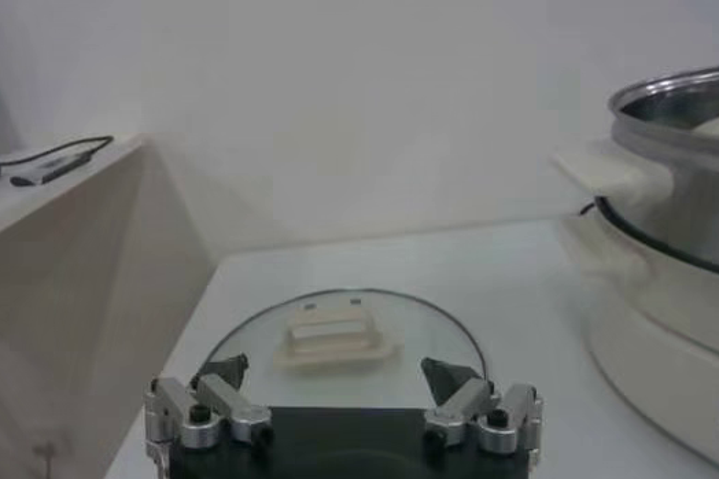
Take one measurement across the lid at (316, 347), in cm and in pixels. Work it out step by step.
Physical size ≈ 27.7 cm
Edges: (217, 346), (481, 350)
Apparent size = sqrt((481 - 217)^2 + (350 - 346)^2) = 264 px
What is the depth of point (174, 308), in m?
0.772
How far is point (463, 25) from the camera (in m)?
0.550
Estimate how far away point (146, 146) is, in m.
0.656
